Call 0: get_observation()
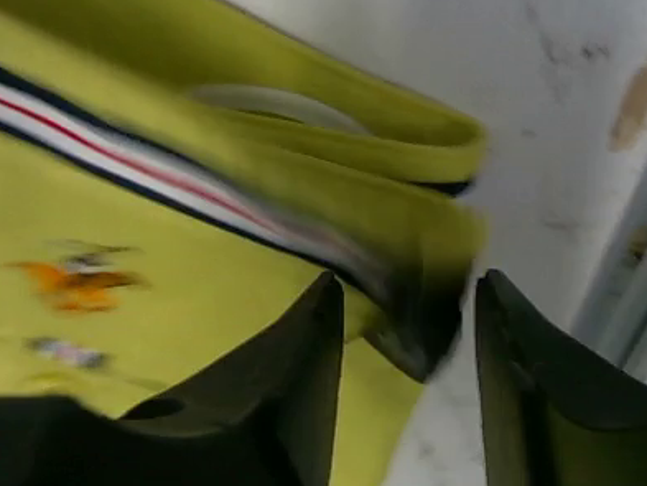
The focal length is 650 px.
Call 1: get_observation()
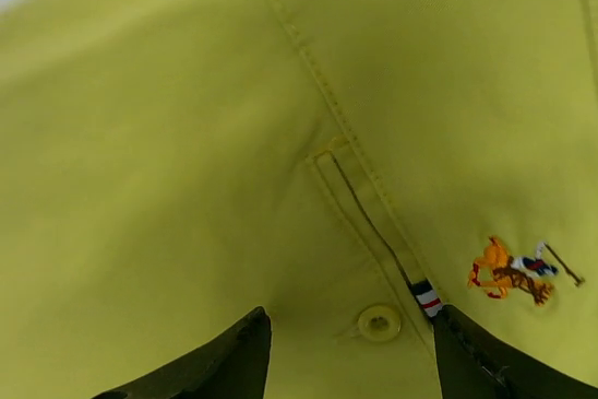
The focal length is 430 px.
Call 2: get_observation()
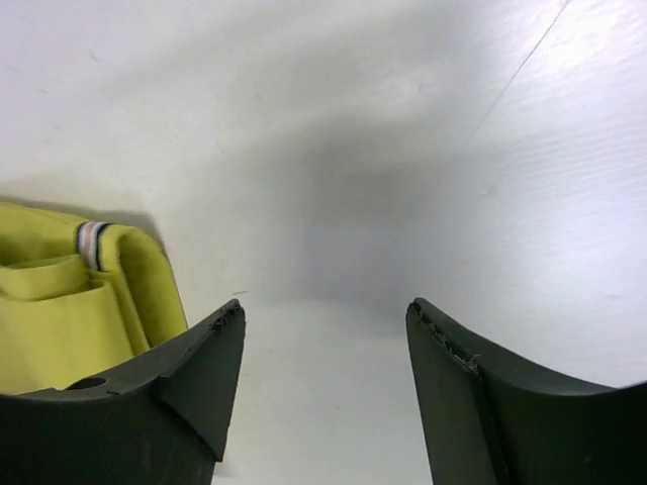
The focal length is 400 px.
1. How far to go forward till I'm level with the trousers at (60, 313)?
0.02 metres
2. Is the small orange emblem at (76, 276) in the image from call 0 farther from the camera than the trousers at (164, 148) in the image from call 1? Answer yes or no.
Yes
